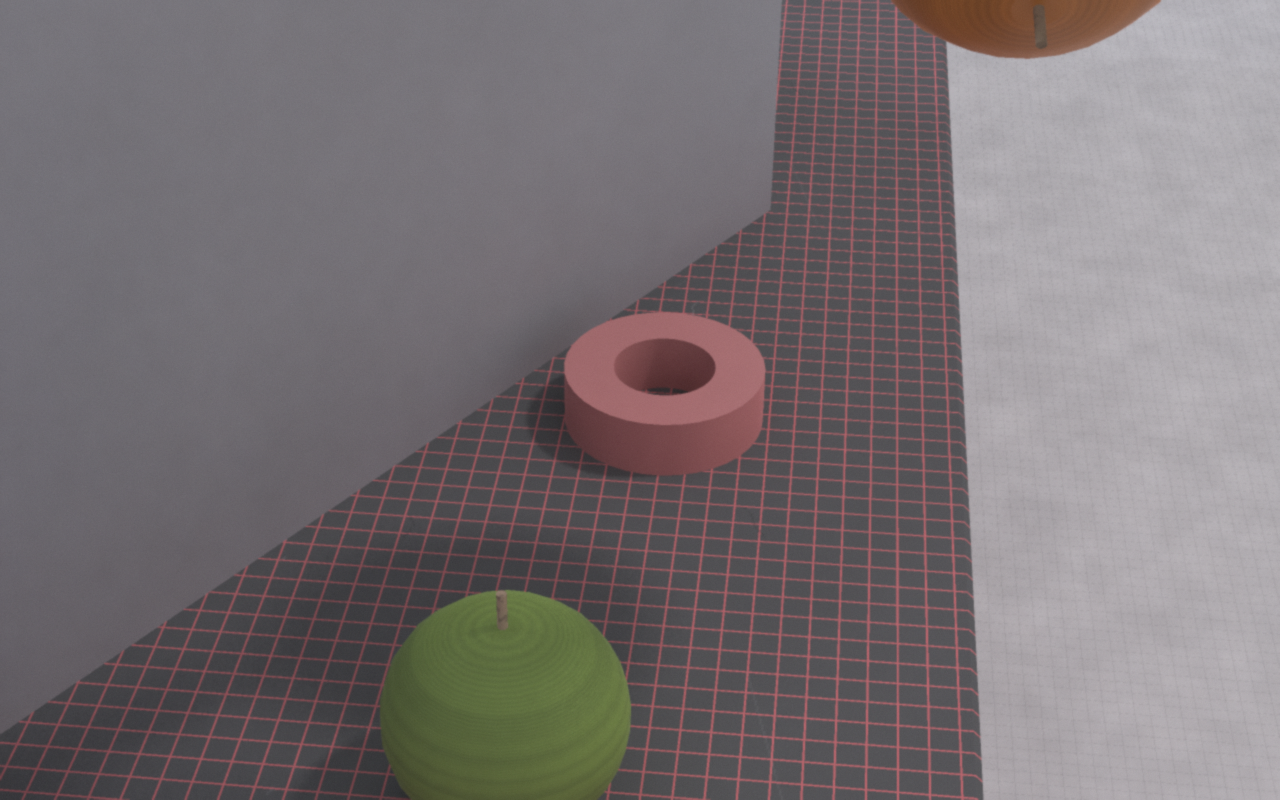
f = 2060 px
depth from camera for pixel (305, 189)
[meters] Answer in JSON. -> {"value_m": 0.554}
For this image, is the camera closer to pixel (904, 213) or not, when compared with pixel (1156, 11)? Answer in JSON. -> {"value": true}
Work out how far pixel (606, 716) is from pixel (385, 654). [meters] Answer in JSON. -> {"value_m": 0.098}
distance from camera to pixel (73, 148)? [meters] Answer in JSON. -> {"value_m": 0.484}
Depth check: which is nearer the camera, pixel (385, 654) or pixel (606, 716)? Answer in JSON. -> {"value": "pixel (606, 716)"}
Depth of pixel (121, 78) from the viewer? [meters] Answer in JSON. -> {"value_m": 0.488}
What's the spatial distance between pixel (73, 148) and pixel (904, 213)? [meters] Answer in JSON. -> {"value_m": 0.364}
